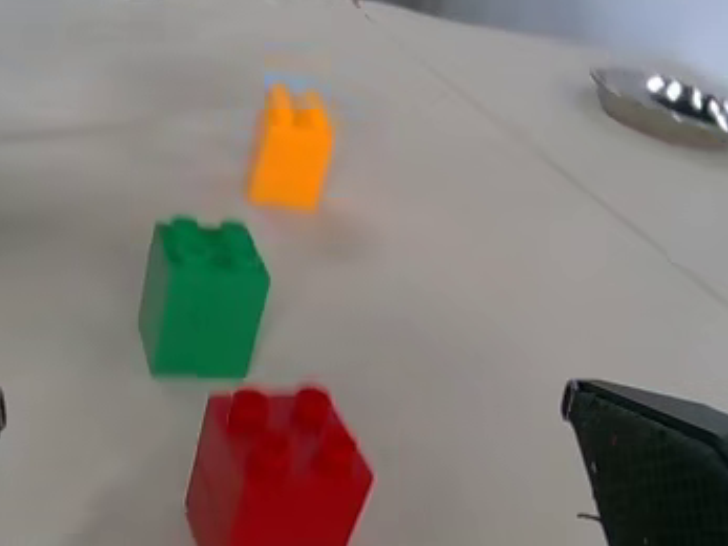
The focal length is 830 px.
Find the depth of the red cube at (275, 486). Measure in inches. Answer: ~6.8 in
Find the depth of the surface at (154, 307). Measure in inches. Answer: ~10.0 in
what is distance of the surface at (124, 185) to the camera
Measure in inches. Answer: ~13.9 in
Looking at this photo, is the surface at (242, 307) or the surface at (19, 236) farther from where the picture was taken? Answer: the surface at (19, 236)
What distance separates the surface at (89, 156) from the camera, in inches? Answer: ~14.5 in
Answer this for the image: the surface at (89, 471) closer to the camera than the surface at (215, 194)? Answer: yes
